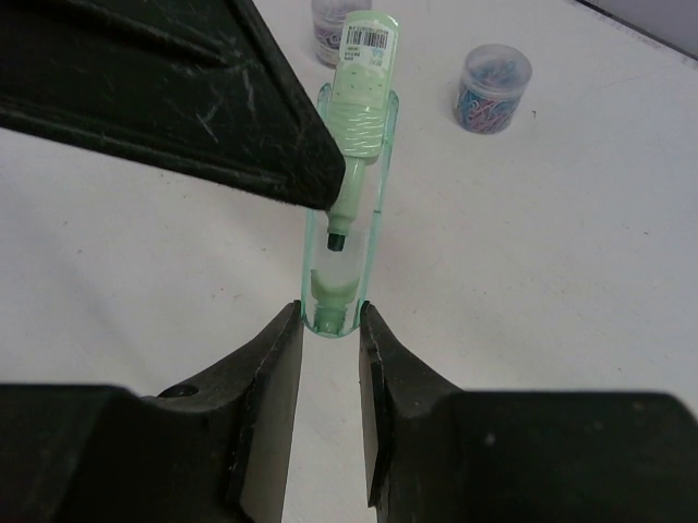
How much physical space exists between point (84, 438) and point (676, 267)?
42.4 centimetres

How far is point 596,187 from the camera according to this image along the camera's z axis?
1.239ft

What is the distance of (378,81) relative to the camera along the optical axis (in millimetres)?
135

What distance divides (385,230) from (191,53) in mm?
288

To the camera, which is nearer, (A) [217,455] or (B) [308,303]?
(A) [217,455]

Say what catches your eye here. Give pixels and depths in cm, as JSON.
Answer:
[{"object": "pale green marker", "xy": [361, 98], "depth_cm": 13.4}]

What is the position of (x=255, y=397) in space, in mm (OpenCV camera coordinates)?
(-17, 23, 75)

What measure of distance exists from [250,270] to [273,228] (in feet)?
0.139

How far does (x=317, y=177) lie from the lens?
9.4 centimetres

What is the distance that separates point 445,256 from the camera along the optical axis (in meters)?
0.350

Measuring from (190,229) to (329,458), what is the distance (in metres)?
0.216

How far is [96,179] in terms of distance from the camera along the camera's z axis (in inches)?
15.21

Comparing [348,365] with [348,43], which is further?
[348,365]

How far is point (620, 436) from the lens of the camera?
3.2 cm

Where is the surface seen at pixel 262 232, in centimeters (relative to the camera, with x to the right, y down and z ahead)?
(-7.3, -3.0, 36.1)

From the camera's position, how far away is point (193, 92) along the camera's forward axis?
0.082 m

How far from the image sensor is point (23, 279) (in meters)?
0.344
